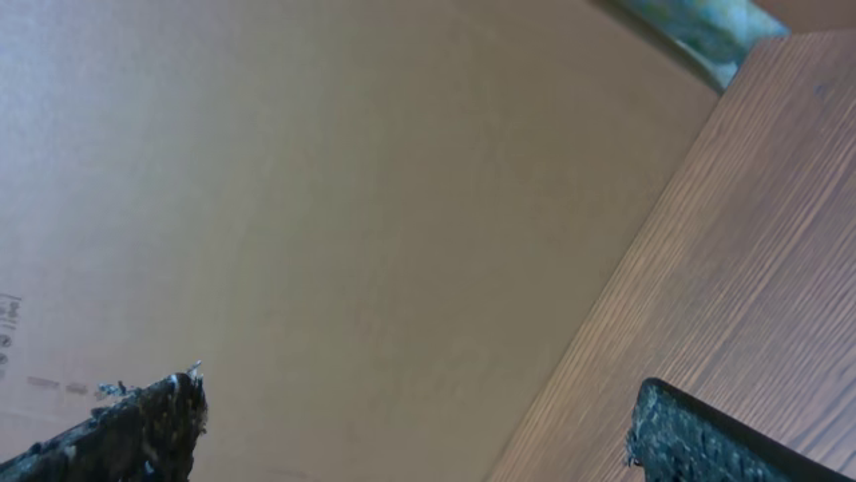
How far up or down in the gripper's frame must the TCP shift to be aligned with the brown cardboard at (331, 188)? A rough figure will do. 7 cm down.
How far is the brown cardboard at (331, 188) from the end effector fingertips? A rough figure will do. Approximately 39 cm.
